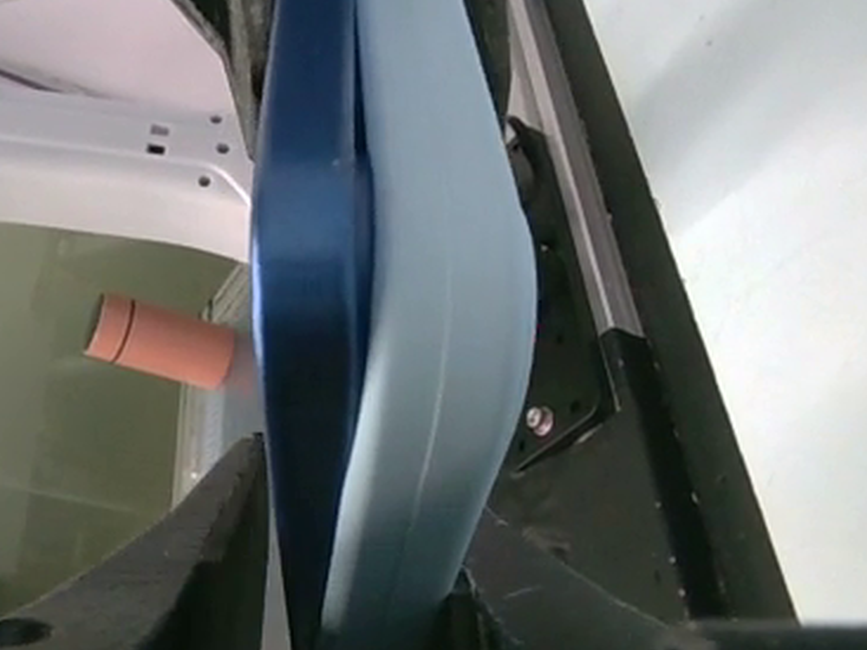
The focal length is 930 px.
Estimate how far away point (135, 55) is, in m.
0.740
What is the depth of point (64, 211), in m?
0.421
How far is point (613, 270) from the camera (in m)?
0.455
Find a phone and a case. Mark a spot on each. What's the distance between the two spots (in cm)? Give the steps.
Phone: pixel (303, 197), depth ~ 6.9 cm
Case: pixel (438, 244), depth ~ 6.8 cm
Gap across the image ~ 1.1 cm
Depth gap = 6.9 - 6.8 = 0.1 cm
Total distance = sqrt(gap across the image**2 + depth gap**2) = sqrt(1.1**2 + 0.1**2) = 1.1 cm
